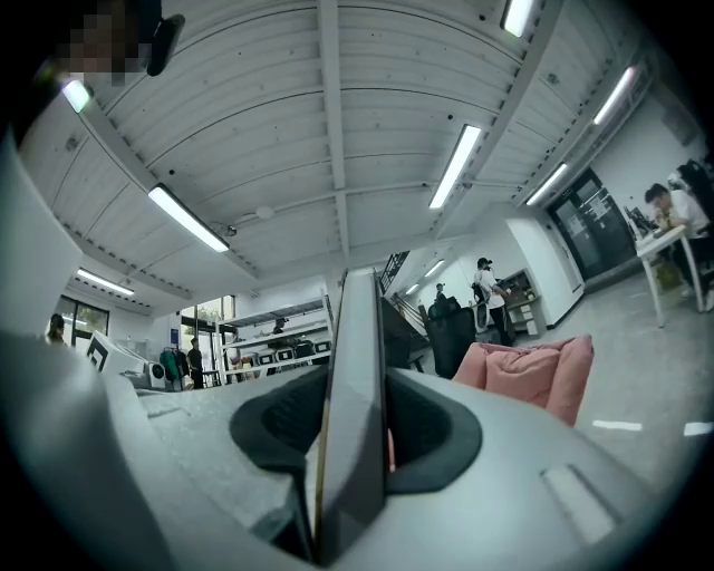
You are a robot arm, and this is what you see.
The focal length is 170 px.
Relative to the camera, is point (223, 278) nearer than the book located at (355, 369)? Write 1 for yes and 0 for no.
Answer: 0
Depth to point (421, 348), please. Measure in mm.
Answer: ~5185 mm.
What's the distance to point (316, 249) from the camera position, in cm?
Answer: ~322.7 cm.
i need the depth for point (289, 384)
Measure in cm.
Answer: ~7.3 cm.
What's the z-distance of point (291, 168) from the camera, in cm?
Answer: ~160.0 cm.
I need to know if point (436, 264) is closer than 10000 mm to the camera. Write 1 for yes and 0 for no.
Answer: 1
